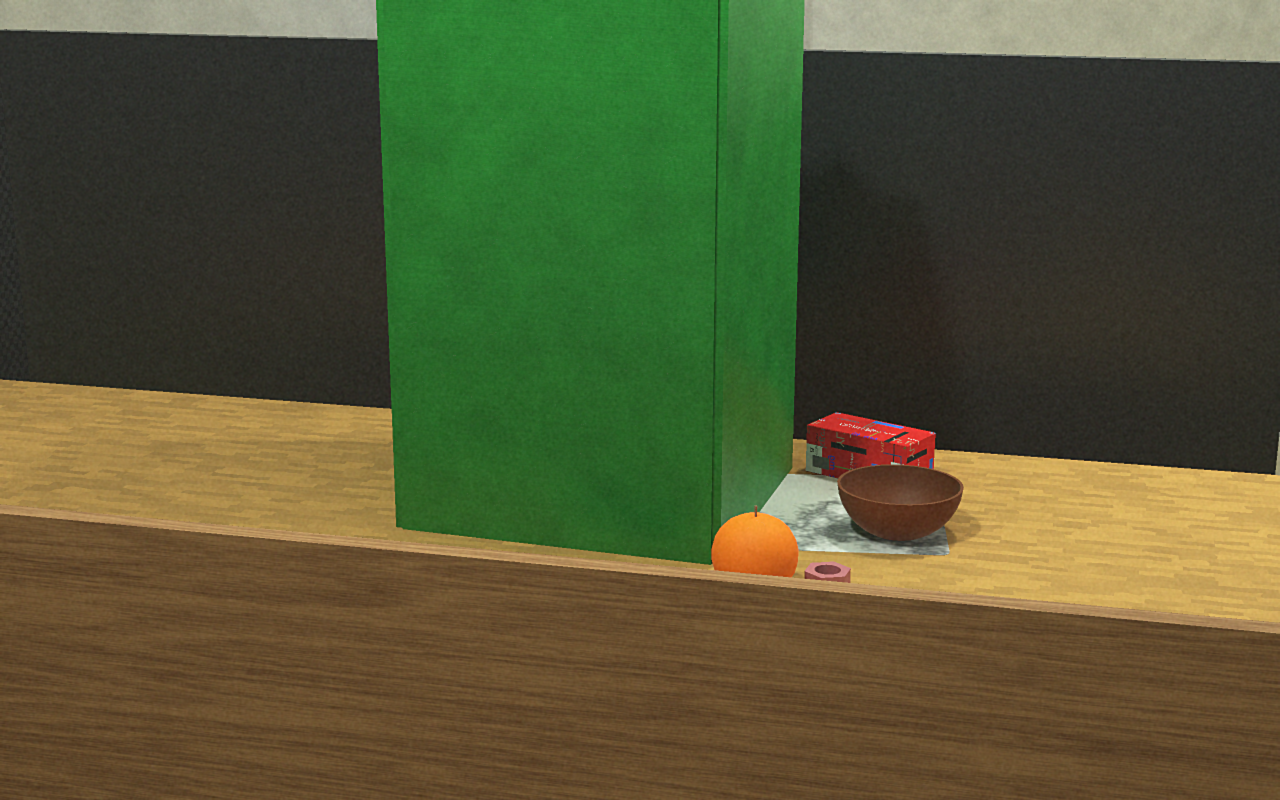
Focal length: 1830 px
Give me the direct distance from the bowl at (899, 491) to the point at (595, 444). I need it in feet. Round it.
1 foot
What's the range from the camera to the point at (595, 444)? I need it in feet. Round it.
6 feet
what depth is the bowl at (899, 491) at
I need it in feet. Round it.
6 feet
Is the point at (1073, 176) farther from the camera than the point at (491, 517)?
yep
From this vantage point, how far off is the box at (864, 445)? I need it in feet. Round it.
6 feet
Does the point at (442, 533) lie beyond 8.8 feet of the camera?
nope
